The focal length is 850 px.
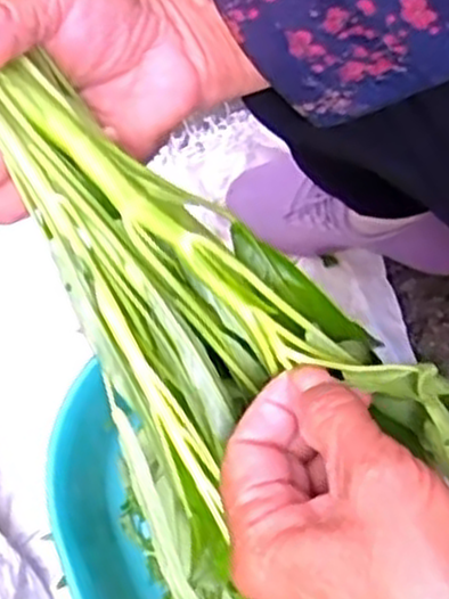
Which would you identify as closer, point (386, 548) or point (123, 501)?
point (386, 548)

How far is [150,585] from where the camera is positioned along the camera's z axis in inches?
29.95

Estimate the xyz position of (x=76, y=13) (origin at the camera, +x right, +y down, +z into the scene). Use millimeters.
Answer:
(-54, -105, 304)

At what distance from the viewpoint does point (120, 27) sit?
0.317 m

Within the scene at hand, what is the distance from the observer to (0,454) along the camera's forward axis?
0.803 m

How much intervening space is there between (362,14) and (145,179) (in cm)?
11.2

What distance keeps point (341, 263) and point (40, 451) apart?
1.084ft

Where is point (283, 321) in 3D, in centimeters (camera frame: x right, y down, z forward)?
(2.1, 0.8, 31.0)

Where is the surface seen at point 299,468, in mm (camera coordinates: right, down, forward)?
(27, 60, 317)

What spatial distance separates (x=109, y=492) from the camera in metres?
0.777

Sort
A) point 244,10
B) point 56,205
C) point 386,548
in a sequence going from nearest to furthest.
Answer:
point 386,548
point 56,205
point 244,10

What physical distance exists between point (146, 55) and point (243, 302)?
109mm

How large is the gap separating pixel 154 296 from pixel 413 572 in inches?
4.85

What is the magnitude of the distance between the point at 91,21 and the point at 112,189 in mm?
67

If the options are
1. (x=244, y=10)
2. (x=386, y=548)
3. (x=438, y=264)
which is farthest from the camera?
(x=438, y=264)

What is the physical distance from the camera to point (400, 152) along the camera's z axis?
0.447 meters

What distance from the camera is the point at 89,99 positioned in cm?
33.7

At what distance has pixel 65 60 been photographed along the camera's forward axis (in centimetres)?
31.9

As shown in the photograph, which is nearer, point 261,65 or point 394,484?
point 394,484

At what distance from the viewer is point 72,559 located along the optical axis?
27.16 inches

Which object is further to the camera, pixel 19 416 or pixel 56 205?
pixel 19 416

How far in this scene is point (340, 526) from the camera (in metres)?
0.260

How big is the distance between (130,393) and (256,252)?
6.9 centimetres
